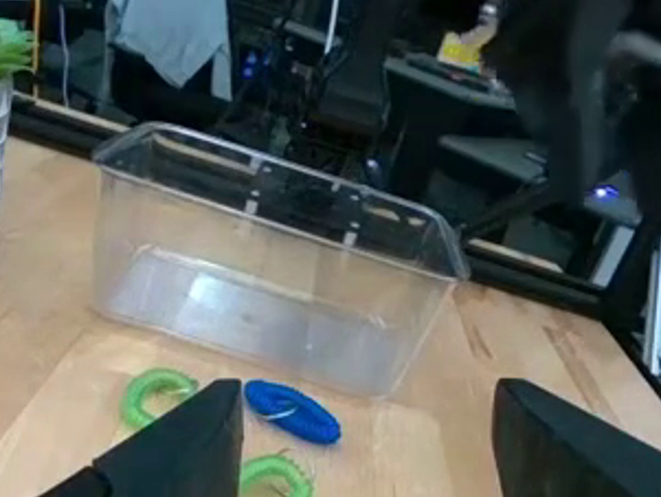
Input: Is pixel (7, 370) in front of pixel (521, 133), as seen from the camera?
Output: yes
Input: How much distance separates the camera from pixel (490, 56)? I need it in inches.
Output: 12.4
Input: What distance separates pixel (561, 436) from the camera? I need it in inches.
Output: 3.3
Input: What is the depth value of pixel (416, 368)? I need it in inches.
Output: 21.0
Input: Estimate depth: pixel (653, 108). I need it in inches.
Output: 12.9
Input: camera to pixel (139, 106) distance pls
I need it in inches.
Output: 115.3
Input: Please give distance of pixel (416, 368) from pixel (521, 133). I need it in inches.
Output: 34.4
